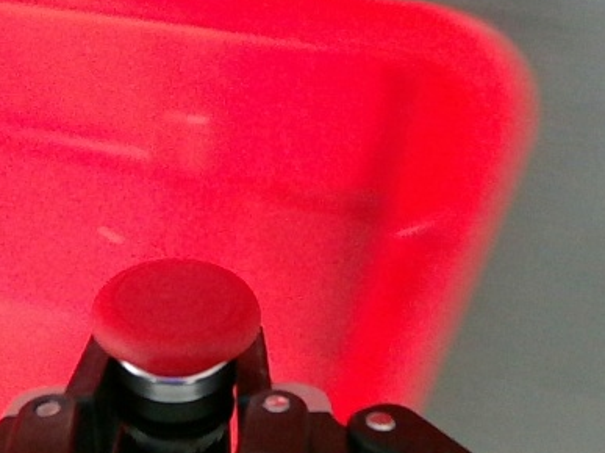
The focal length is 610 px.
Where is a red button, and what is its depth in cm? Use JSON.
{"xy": [175, 319], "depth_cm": 13.7}
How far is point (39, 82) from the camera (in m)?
0.21
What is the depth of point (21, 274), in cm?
26.0
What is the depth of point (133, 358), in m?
0.13
